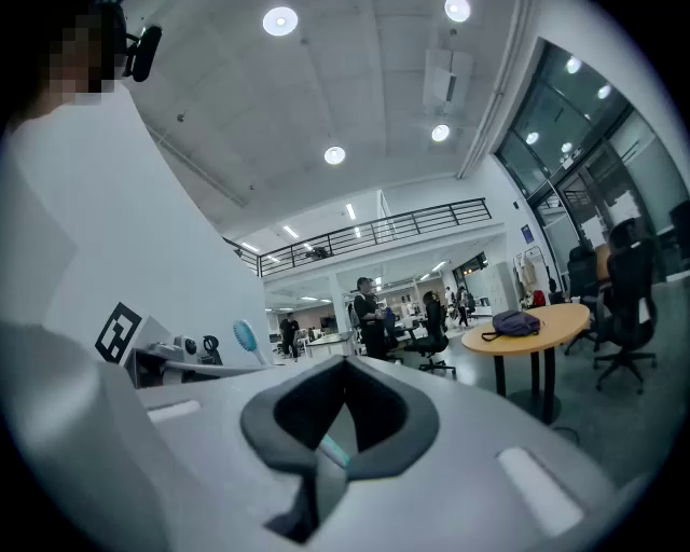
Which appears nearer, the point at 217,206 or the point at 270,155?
the point at 270,155

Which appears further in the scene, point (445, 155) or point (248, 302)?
point (445, 155)

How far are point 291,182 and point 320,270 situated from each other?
11.527ft

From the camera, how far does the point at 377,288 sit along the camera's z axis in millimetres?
7100

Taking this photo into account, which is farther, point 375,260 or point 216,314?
point 375,260

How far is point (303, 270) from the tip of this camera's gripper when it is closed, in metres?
4.454

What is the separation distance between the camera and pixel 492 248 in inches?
178.81

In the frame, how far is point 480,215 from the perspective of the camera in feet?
13.706

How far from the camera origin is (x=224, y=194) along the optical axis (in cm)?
456.5

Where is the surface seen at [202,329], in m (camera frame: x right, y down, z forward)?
(-1.320, 0.500, 1.156)

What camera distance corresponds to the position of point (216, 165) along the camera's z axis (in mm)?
3644

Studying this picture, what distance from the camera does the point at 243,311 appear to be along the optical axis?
6.373 feet

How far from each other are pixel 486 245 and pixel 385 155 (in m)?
4.853

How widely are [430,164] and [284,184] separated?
5287 millimetres

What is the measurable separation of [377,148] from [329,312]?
7084mm

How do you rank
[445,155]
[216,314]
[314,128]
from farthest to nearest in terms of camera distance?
[445,155]
[314,128]
[216,314]

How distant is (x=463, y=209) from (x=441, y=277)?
395.4 centimetres

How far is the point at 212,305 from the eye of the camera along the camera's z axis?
137.2cm

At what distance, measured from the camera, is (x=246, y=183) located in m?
4.675

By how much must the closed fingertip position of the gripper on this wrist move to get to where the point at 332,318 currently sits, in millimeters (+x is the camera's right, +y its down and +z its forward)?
(-646, 2062, 7549)

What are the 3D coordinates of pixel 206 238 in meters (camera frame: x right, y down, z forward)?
(-1.531, -0.396, 1.433)

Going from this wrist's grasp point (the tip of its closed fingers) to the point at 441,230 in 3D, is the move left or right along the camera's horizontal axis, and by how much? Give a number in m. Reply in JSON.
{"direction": "right", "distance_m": 2.620}

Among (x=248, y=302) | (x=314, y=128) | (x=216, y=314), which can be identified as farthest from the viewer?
(x=314, y=128)

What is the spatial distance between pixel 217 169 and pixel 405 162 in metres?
6.270

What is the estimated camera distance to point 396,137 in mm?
4130

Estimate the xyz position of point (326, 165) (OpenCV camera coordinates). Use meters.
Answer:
(-0.675, -3.697, 4.849)

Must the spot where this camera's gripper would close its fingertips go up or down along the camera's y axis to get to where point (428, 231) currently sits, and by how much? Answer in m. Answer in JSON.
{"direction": "up", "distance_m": 1.347}
